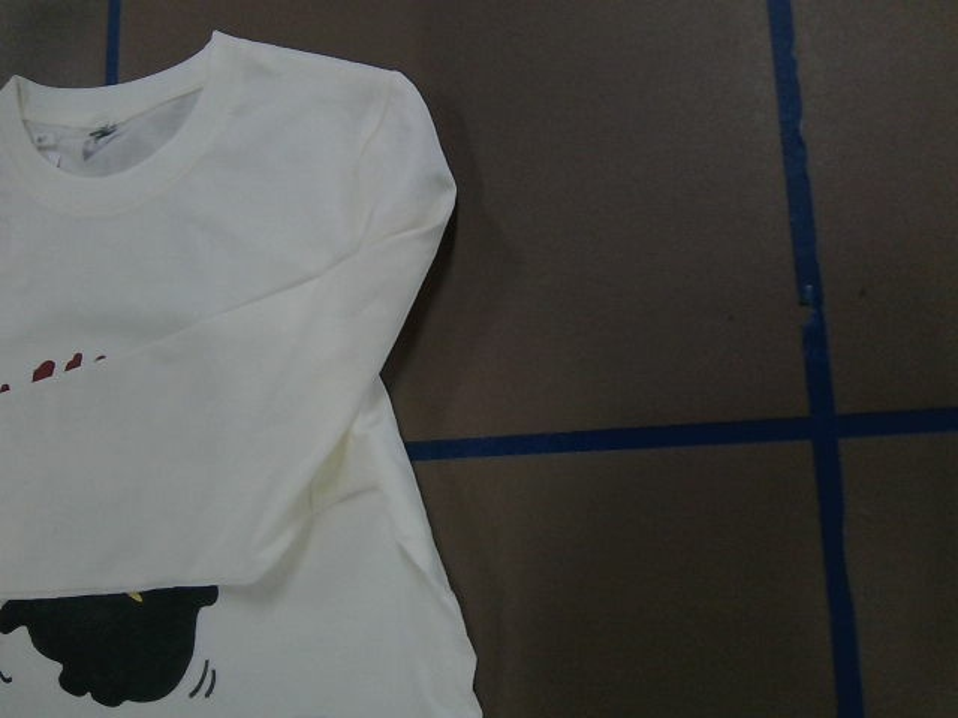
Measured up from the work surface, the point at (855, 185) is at 0.0 centimetres.
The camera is 33.0 centimetres above the work surface.
